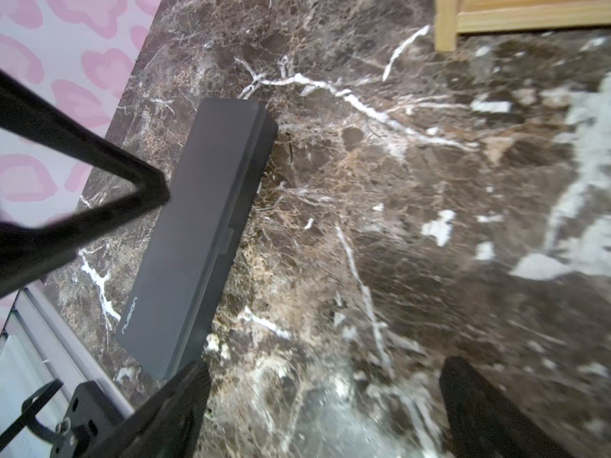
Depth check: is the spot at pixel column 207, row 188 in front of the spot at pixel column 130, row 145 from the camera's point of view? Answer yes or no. Yes
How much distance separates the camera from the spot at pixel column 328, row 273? 16.4 centimeters
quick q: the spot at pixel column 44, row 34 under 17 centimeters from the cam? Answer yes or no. No
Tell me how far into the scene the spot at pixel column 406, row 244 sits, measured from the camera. 14.4 centimeters
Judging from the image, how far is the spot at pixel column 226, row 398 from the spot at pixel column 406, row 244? 15.6 centimeters
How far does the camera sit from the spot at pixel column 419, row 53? 16.5 centimeters
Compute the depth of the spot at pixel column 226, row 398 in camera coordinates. 18.1 centimeters
